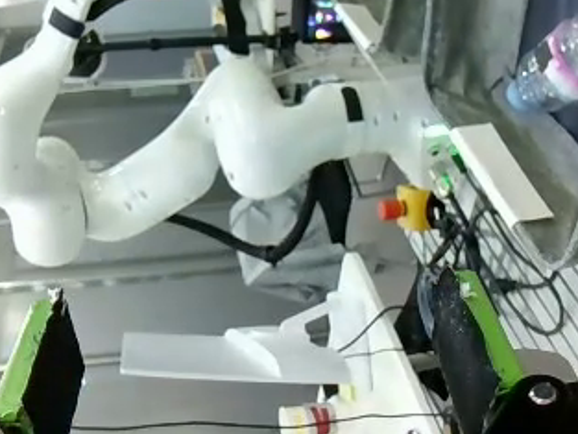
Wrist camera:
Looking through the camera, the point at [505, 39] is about 25in away.
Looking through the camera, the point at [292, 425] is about 55in away.
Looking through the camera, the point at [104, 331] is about 142in away.
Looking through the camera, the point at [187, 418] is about 130in away.
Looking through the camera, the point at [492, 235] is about 38in away.
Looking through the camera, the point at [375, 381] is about 47in away.
